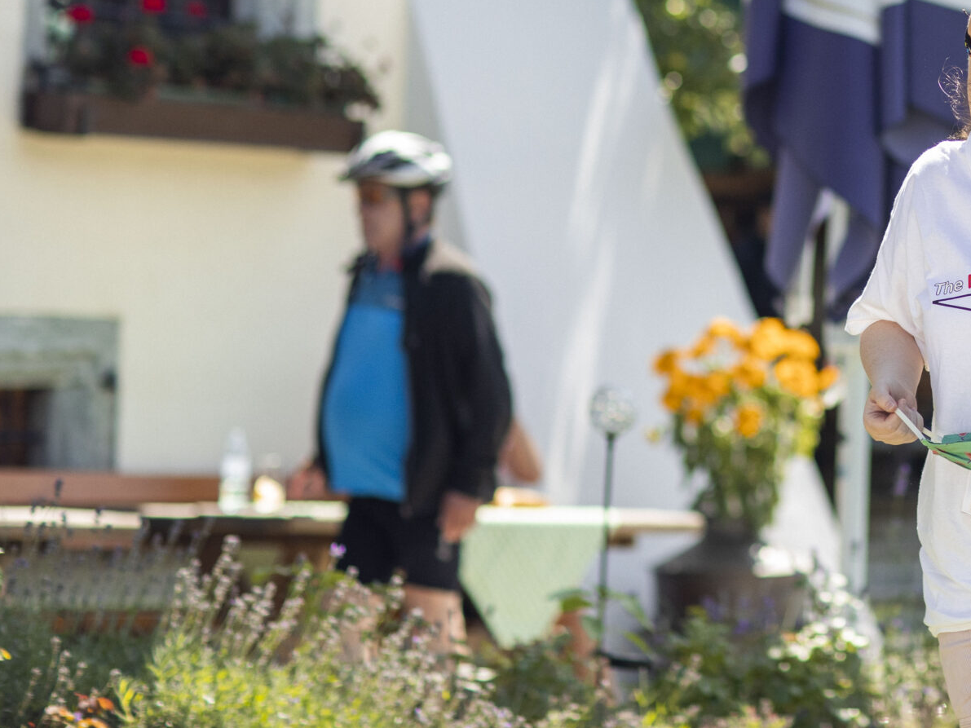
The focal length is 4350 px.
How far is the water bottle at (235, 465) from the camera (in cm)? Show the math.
Opposite edges: (238, 427), (233, 513)
Actual size ≈ 22.3 cm
Size in pixels = √((238 - 233)² + (513 - 427)²) = 86 px
Distance = focal length × actual size / size in pixels = 4350 × 22.3 / 86 = 1128.0 cm
